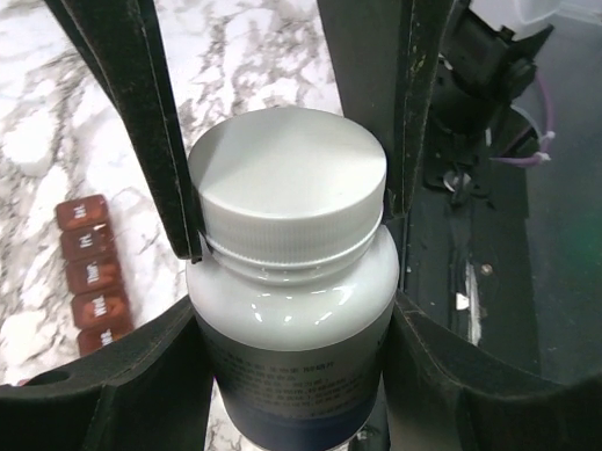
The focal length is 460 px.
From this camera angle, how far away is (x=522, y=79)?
0.393 m

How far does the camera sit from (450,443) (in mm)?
65

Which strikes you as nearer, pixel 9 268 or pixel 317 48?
pixel 9 268

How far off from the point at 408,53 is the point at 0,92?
0.506 m

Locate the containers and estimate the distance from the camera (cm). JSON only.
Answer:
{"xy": [91, 279], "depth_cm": 35.2}

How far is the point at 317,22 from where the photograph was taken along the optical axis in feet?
1.885

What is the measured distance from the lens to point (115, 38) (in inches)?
2.51

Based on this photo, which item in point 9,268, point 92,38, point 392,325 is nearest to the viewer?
point 92,38

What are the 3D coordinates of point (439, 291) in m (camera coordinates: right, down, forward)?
(0.126, 0.060, 0.407)

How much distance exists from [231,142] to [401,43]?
0.038 meters

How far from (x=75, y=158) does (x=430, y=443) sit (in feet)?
1.433

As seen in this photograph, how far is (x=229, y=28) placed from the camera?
0.549 meters

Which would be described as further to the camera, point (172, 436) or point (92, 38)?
point (172, 436)

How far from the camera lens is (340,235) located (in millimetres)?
81

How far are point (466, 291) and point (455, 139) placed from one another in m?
0.171

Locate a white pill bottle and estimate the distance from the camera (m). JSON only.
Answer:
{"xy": [295, 303], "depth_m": 0.089}

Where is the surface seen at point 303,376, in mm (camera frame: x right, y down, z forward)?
(1, 33, 98)

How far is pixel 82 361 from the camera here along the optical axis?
8.7cm

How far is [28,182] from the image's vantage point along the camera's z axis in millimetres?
413
